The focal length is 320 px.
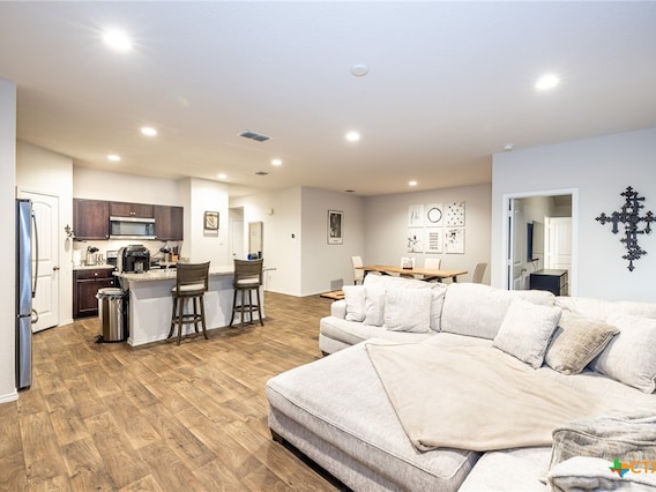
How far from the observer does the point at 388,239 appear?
29.4ft

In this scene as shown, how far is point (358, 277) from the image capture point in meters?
7.66

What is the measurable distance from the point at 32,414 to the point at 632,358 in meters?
4.27

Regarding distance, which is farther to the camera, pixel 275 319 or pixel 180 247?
pixel 180 247

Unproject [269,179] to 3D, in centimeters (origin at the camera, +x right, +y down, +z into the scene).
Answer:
(-125, -143, 690)

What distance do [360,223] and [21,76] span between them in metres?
7.65

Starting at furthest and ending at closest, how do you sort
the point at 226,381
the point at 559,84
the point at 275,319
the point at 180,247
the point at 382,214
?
the point at 382,214 > the point at 180,247 > the point at 275,319 > the point at 226,381 > the point at 559,84

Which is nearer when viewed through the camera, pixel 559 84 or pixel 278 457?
pixel 278 457

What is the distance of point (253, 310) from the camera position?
513 cm

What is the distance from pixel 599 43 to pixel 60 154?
6649 mm

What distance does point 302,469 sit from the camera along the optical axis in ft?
6.30

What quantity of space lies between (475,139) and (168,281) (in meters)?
4.47

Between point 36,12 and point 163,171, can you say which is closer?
point 36,12

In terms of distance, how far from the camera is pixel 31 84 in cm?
284

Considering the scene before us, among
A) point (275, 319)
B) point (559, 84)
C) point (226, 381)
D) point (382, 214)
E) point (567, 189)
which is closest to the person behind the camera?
point (559, 84)

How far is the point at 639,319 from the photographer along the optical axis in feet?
6.60

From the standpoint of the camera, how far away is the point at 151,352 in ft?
12.8

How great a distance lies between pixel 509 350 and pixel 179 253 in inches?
260

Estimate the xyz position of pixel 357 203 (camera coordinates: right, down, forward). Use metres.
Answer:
(0.88, -1.24, 9.30)

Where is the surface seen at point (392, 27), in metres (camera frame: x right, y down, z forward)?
(0.40, -1.35, 1.94)

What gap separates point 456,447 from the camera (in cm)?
136

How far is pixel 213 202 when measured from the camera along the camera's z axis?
707 centimetres

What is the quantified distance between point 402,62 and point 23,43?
104 inches
